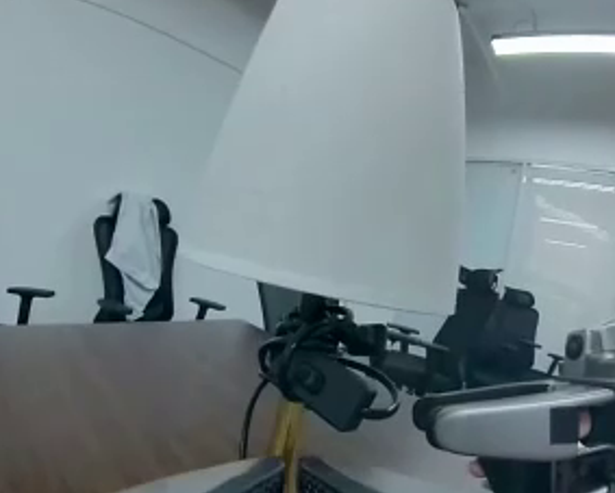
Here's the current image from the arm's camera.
Please report the distance between the lens and the surface at (x=157, y=342).
Answer:
60 cm
Estimate how far from the lens the surface at (x=572, y=324) is.
Answer:
244 cm
Can you tell how far the surface at (x=392, y=287) is from the camera?
Answer:
12 cm
Estimate the distance from the camera to the surface at (x=40, y=344).
Answer:
45 cm
Is the surface at (x=33, y=42) in front of the surface at (x=205, y=150), as seen from the camera? Reply YES or NO.
Answer:
YES
From the camera's point of view, is the surface at (x=27, y=233) more than 200 cm away? Reply YES or NO.
Answer:
NO
How far apart are the surface at (x=33, y=42) and the surface at (x=40, y=344) in real space, point to point?
Answer:
169 cm
I want to know how far the surface at (x=27, y=233) is from the surface at (x=572, y=324).
Answer:
397 cm
